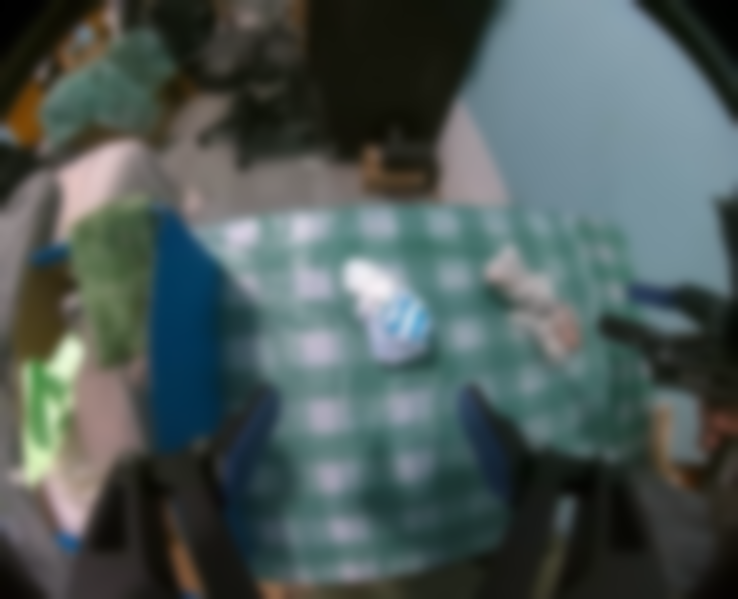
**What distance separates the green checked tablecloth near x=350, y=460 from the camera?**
22.5 centimeters

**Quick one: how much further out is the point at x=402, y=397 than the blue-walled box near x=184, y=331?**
6.8 centimeters

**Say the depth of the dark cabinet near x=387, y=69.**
64.2 centimeters

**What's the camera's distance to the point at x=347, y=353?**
24.7 centimeters

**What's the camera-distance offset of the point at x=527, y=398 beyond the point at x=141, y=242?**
12.1 centimeters

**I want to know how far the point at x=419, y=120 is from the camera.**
88.6 centimeters

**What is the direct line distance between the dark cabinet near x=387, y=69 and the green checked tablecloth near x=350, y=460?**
98.1 centimeters

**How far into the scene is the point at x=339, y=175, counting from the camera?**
111.0 centimeters

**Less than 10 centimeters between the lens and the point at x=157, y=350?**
No

